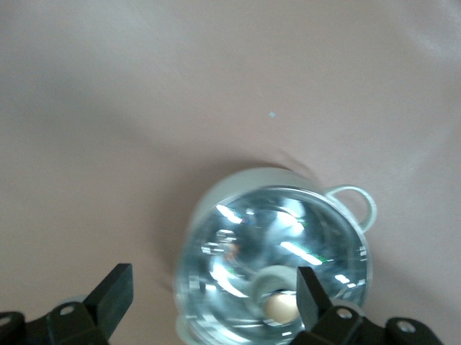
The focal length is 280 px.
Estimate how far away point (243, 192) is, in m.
0.331
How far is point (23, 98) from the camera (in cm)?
43.5
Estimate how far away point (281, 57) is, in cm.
43.0
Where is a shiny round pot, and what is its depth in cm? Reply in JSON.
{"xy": [239, 238], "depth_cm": 36.7}
